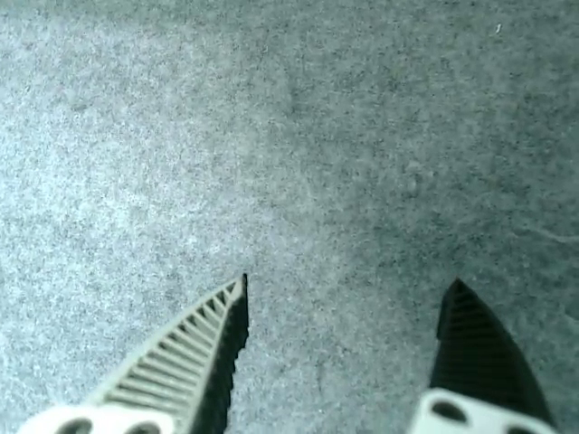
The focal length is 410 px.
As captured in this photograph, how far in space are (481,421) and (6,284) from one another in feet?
0.843

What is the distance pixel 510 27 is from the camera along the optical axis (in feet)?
0.620

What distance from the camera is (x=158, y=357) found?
0.298ft

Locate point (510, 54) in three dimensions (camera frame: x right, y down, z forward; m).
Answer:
(0.102, -0.076, 0.188)

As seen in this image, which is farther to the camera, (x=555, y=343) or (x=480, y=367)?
(x=555, y=343)

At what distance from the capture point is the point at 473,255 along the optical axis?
182 millimetres

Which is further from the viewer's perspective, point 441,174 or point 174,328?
point 441,174

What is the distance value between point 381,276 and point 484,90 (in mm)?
98

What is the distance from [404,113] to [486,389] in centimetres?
14.4

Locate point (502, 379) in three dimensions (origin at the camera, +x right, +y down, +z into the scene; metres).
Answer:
(0.043, 0.032, 0.082)

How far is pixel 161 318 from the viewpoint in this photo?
0.211m

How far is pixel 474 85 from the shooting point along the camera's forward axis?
0.623 feet

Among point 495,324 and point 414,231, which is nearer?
point 495,324

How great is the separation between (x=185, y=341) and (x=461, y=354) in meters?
0.063

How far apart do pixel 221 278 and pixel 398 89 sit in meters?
0.127

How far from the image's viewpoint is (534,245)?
0.177m

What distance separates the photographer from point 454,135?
189 millimetres

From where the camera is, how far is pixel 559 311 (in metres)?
0.172

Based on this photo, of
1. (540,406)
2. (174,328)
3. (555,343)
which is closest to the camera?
(540,406)

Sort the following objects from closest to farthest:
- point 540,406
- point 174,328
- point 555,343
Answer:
point 540,406, point 174,328, point 555,343

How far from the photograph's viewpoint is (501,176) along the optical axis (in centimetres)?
18.3

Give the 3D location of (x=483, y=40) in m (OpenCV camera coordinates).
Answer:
(0.091, -0.084, 0.191)

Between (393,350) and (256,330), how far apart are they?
0.066 meters
